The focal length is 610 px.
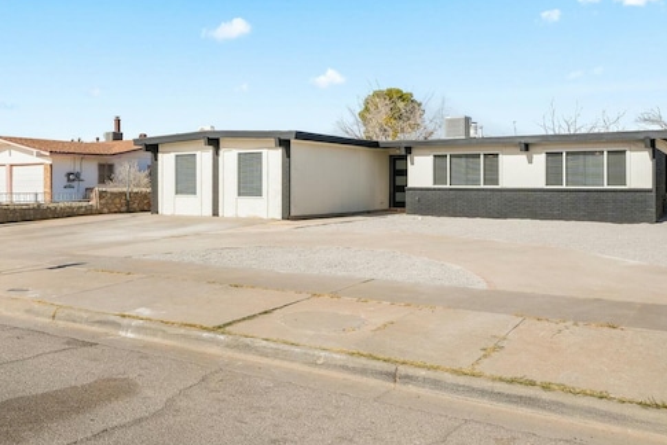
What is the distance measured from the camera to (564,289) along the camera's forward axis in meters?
9.20

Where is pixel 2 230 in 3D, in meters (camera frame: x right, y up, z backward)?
(-11.47, -0.26, -20.54)

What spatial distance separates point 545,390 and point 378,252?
8733 mm

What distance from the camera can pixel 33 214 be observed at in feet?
80.6

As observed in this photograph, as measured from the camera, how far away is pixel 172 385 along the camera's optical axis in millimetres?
5248

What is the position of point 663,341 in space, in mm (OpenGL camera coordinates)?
(3274, -1181, -6316)

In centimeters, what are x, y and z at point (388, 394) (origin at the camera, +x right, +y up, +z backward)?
(46, -145, -519)

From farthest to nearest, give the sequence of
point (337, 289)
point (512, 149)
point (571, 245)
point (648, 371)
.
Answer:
point (512, 149) → point (571, 245) → point (337, 289) → point (648, 371)

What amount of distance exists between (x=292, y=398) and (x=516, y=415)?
1.74 m

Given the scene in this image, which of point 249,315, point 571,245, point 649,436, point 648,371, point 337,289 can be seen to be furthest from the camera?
point 571,245

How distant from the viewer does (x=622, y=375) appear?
5.28 m

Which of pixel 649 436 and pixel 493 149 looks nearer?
pixel 649 436

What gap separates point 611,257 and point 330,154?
14.1 meters

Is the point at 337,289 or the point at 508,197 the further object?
the point at 508,197

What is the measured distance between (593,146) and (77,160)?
1095 inches

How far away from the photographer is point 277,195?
75.9ft

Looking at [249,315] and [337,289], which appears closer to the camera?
[249,315]

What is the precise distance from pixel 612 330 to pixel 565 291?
2.27 m

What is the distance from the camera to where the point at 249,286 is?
9314mm

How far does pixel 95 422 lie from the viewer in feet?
14.3

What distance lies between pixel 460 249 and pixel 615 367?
28.9ft

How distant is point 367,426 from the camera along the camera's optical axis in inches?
175

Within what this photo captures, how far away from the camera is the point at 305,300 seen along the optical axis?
8345mm
